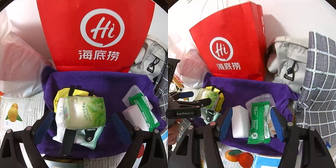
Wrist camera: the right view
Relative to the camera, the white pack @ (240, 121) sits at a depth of seven inches.
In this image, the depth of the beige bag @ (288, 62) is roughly eight inches.
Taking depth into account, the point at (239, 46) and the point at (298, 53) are six inches apart.
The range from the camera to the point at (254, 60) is nine inches.
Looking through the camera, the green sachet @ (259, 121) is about seven inches away.
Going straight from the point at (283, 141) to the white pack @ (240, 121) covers five inches.
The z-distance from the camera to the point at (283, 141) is two inches.
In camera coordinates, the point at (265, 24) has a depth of nine inches.
